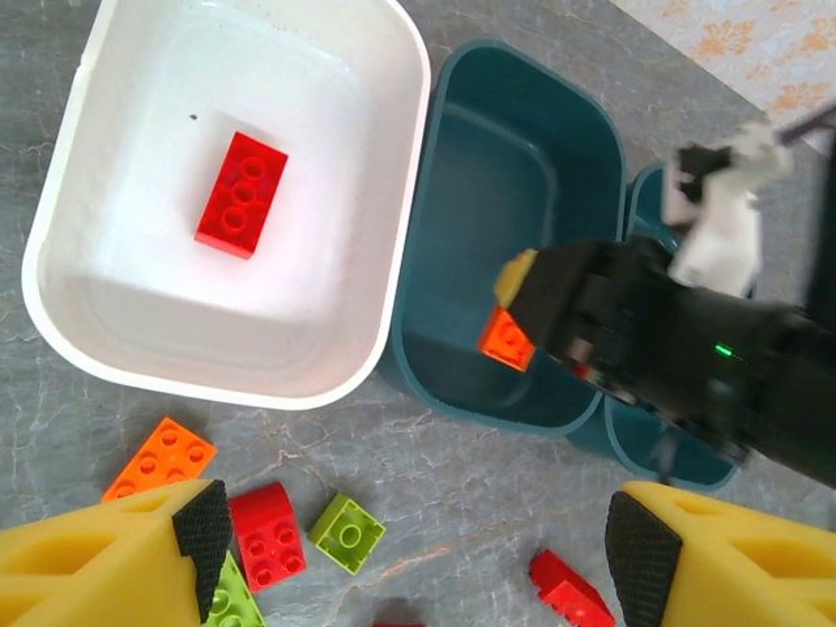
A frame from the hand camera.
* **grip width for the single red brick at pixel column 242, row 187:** 3.1 cm.
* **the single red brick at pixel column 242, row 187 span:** 6.5 cm.
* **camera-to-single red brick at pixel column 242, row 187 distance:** 28.7 cm.
